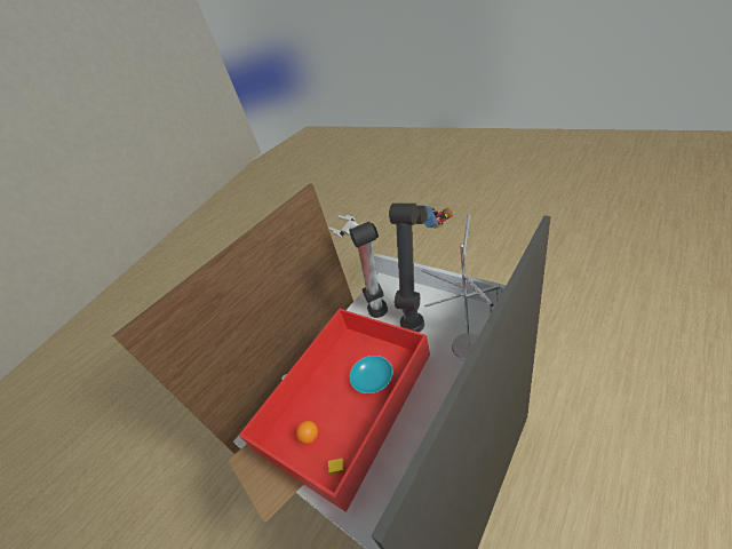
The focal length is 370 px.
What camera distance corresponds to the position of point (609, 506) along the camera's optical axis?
1602 mm

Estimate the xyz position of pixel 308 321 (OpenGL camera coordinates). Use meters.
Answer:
(-0.305, -0.250, -1.934)

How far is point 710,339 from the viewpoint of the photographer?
2.060 m

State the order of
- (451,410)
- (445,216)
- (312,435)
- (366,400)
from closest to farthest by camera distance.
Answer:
(451,410) < (312,435) < (366,400) < (445,216)

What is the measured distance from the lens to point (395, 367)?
4.599 feet

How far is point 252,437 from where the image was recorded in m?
1.243

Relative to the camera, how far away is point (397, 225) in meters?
1.315

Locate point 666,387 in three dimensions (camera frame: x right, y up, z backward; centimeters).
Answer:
(157.3, -59.0, -192.0)

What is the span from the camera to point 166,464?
7.308ft

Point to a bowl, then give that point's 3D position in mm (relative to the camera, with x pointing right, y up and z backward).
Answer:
(371,374), at (20, -382, -1398)

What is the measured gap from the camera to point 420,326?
1.489m

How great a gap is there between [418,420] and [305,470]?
15.67 inches

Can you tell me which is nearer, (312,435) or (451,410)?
(451,410)

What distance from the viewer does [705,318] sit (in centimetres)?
216.1

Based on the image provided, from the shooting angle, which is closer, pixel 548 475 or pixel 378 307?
pixel 378 307

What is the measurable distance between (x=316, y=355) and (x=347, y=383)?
16.9cm

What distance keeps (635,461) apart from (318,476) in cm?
152.2

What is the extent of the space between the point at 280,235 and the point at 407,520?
1233 millimetres
